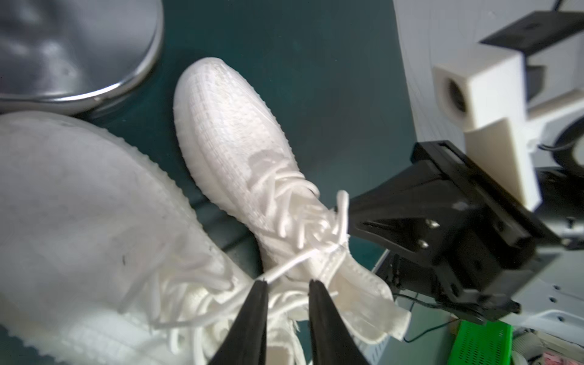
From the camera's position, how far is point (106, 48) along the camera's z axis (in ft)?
0.386

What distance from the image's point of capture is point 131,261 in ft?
0.332

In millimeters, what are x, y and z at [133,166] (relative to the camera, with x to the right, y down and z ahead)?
(-85, -5, 111)

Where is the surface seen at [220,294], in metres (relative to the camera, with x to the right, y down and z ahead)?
(-0.037, 0.060, 0.112)

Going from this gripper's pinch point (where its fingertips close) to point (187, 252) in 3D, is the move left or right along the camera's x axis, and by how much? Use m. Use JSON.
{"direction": "left", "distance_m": 0.056}

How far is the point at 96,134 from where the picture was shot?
0.352 feet

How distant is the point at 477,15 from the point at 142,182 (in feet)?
2.155

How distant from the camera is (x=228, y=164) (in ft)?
0.470

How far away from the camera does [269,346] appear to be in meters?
0.124

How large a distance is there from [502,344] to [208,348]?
72.8cm

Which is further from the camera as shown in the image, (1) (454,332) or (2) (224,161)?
(1) (454,332)

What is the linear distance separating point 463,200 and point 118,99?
22.5 cm

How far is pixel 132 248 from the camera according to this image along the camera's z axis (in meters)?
0.103

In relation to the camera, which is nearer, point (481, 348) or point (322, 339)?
point (322, 339)

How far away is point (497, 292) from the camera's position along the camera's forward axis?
0.407ft

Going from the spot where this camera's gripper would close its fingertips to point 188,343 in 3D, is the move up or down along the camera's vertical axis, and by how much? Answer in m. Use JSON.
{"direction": "down", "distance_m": 0.030}

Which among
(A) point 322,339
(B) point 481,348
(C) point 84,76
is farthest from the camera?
(B) point 481,348

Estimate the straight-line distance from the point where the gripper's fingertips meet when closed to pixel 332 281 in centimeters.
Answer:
8.1

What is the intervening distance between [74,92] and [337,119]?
0.266m

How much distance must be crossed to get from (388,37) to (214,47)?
1.362ft

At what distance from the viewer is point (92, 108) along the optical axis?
124mm

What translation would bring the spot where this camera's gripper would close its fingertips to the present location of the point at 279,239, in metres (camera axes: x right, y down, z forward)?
(-0.007, -0.010, 0.047)

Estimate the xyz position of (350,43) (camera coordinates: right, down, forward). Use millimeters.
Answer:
(100, -203, 331)

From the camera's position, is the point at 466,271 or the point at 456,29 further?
the point at 456,29

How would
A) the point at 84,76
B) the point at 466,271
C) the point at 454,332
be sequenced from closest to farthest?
the point at 84,76, the point at 466,271, the point at 454,332

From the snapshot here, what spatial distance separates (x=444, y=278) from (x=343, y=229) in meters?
0.081

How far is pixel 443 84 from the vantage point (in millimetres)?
110
